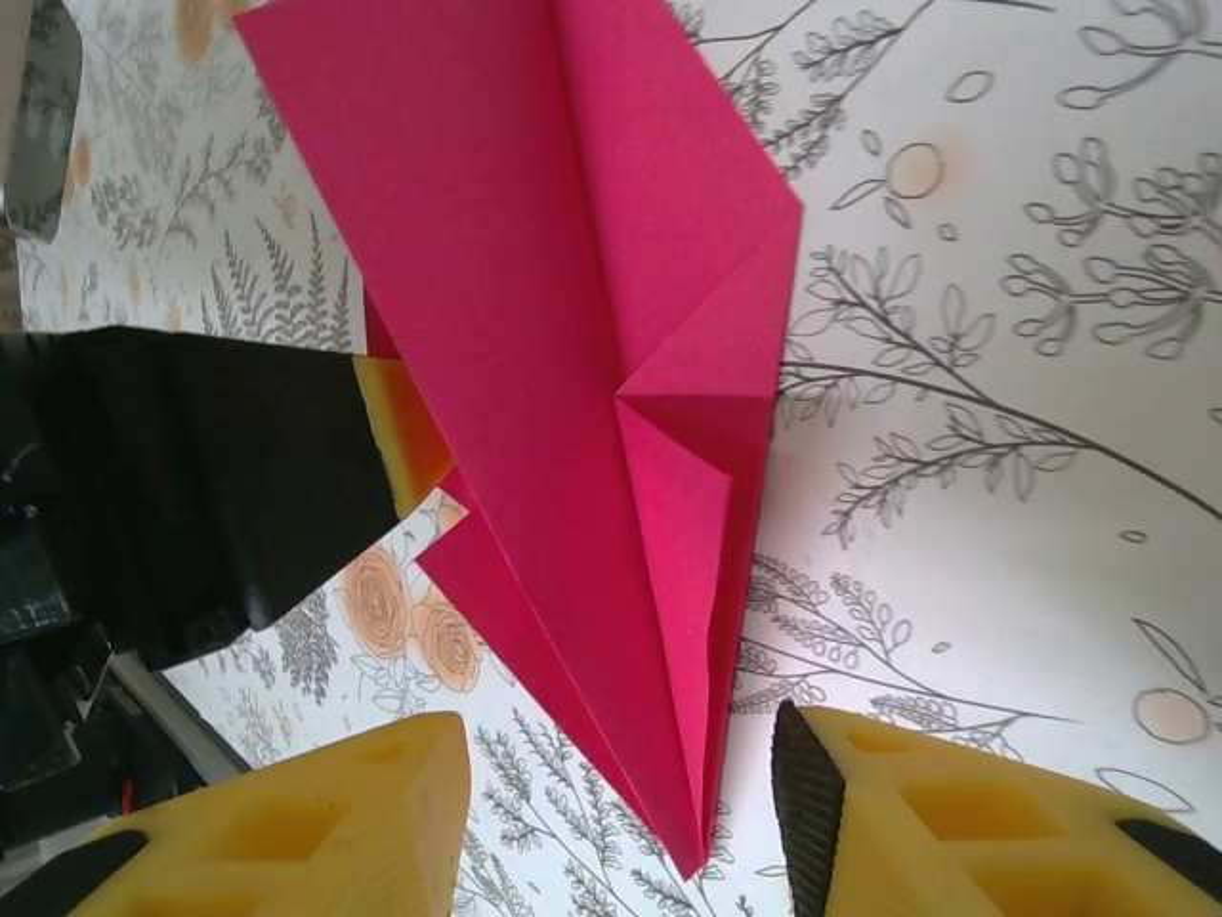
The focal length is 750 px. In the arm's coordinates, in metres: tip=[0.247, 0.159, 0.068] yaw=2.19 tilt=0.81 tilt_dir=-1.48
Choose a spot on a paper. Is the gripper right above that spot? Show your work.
Paper: at (566, 218)
Going straight down, the gripper lands at: (839, 631)
Offset right in the picture ≈ -0.052 m
Offset up in the picture ≈ 0.082 m
Picture right, in the arm's axes = (cos(yaw), sin(yaw)) = (cos(2.19), sin(2.19)) = (-0.580, 0.814)
Picture up, in the arm's axes = (-sin(yaw), cos(yaw)) = (-0.814, -0.580)
Move = offset right × picture right + offset up × picture up = -0.052 × (-0.580, 0.814) + 0.082 × (-0.814, -0.580) = (-0.037, -0.090) m
New position = tip + move = (0.247, 0.159) + (-0.037, -0.090) = (0.210, 0.069) m
Length of the move = √((-0.037)² + (-0.090)²) = 0.097 m
Lined up (within 0.02 m)? 0.097 ≥ 0.02, so no
